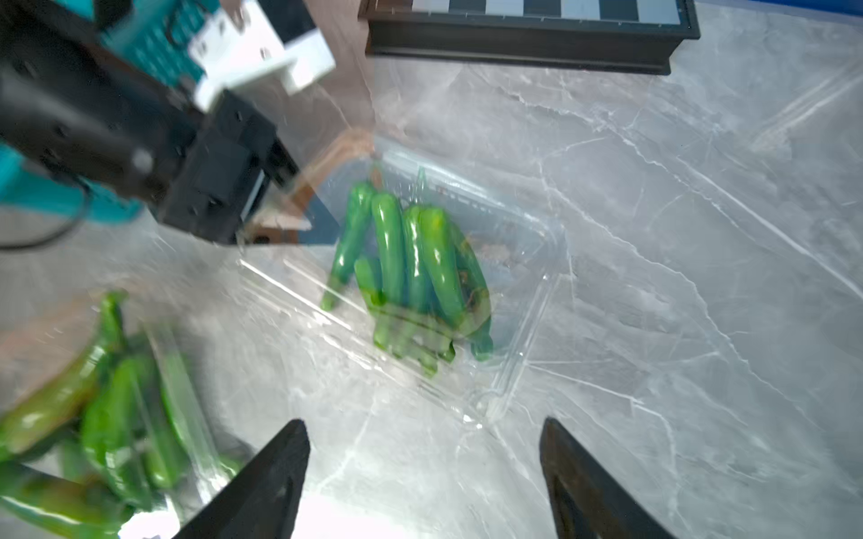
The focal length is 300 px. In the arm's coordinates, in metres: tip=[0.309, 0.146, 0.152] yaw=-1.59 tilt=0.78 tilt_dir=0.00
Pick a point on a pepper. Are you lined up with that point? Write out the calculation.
Pepper: at (358, 218)
Where the gripper would land if it went straight down: (428, 397)
Gap right in the picture ≈ -0.050 m
Gap up in the picture ≈ 0.115 m
Picture right, in the arm's axes = (cos(yaw), sin(yaw)) = (cos(-1.59), sin(-1.59)) = (-0.019, -1.000)
Picture up, in the arm's axes = (-sin(yaw), cos(yaw)) = (1.000, -0.019)
Move = gap right × picture right + gap up × picture up = -0.050 × (-0.019, -1.000) + 0.115 × (1.000, -0.019) = (0.116, 0.048) m
Target = tip + move = (0.309, 0.146) + (0.116, 0.048) = (0.425, 0.194) m
Distance to move = √(0.116² + 0.048²) = 0.126 m
Lined up (within 0.02 m)? 0.126 ≥ 0.02, so no
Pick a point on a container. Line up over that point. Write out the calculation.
Container: at (517, 240)
Where the gripper would land if it went straight down: (428, 397)
Gap right in the picture ≈ 0.078 m
Gap up in the picture ≈ 0.120 m
Picture right, in the arm's axes = (cos(yaw), sin(yaw)) = (cos(-1.59), sin(-1.59)) = (-0.019, -1.000)
Picture up, in the arm's axes = (-sin(yaw), cos(yaw)) = (1.000, -0.019)
Move = gap right × picture right + gap up × picture up = 0.078 × (-0.019, -1.000) + 0.120 × (1.000, -0.019) = (0.119, -0.080) m
Target = tip + move = (0.309, 0.146) + (0.119, -0.080) = (0.428, 0.066) m
Distance to move = √(0.119² + (-0.080)²) = 0.143 m
Lined up already (within 0.02 m)? 0.143 ≥ 0.02, so no
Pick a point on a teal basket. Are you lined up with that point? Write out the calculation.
Teal basket: at (136, 40)
Where the gripper would land if it went straight down: (428, 397)
Gap right in the picture ≈ -0.213 m
Gap up in the picture ≈ 0.230 m
Picture right, in the arm's axes = (cos(yaw), sin(yaw)) = (cos(-1.59), sin(-1.59)) = (-0.019, -1.000)
Picture up, in the arm's axes = (-sin(yaw), cos(yaw)) = (1.000, -0.019)
Move = gap right × picture right + gap up × picture up = -0.213 × (-0.019, -1.000) + 0.230 × (1.000, -0.019) = (0.234, 0.209) m
Target = tip + move = (0.309, 0.146) + (0.234, 0.209) = (0.543, 0.355) m
Distance to move = √(0.234² + 0.209²) = 0.314 m
Lined up (within 0.02 m)? 0.314 ≥ 0.02, so no
